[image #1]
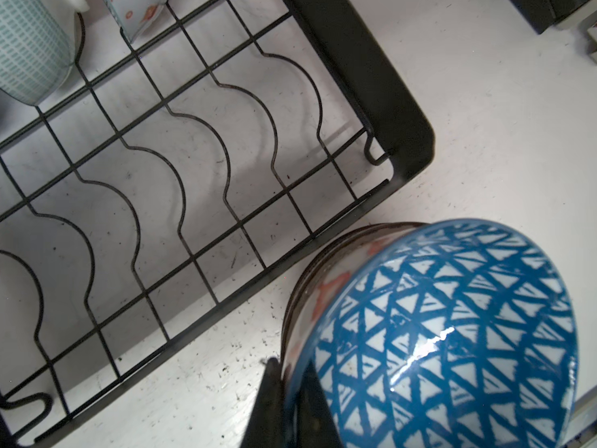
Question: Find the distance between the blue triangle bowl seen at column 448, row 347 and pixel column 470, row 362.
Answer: Approx. 1.0 centimeters.

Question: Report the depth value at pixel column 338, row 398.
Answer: Approx. 12.7 centimeters.

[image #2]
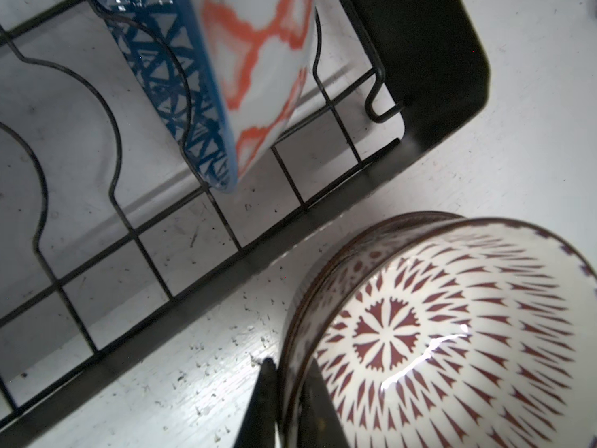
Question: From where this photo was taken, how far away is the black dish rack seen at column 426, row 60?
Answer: Approx. 11.4 centimeters.

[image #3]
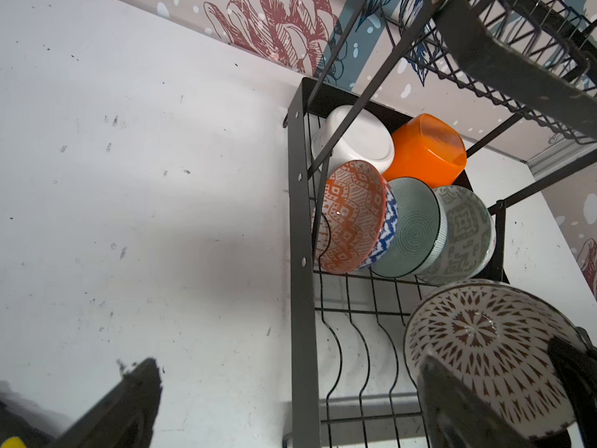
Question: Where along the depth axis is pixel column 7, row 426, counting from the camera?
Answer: Approx. 17.2 centimeters.

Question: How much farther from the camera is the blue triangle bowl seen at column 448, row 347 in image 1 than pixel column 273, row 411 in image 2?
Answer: 6.4 centimeters.

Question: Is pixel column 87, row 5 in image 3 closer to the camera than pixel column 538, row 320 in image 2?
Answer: No.

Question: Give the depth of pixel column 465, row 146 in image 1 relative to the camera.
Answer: Approx. 20.7 centimeters.

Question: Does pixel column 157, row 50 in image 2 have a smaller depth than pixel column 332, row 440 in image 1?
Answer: No.

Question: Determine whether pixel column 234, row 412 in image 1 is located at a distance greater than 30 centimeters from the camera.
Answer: No.

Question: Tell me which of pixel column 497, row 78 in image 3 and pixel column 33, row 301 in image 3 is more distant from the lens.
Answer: Pixel column 33, row 301 in image 3.

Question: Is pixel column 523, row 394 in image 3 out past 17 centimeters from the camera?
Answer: Yes.

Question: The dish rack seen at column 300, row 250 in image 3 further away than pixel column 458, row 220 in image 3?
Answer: No.

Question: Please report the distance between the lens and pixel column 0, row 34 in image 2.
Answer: Approx. 11.6 centimeters.

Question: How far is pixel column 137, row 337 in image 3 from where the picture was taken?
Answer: Approx. 23.4 centimeters.

